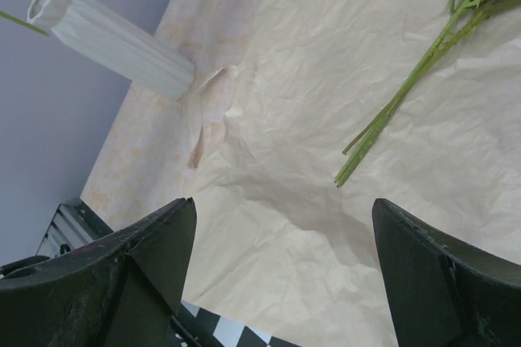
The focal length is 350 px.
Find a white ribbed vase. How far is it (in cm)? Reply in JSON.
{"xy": [92, 30], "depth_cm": 48.5}
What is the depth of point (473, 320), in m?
0.068
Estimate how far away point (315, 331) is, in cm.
32.1
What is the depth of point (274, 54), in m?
0.526
